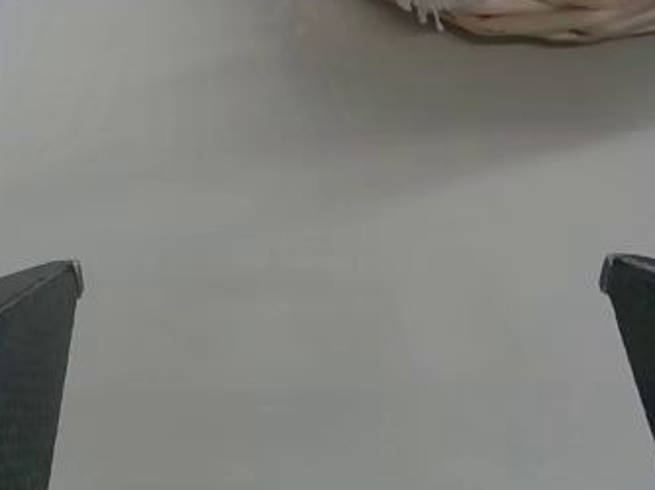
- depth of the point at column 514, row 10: 22.8 cm.
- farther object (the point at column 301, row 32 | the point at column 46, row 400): The point at column 301, row 32.
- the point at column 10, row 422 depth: 7.3 cm.
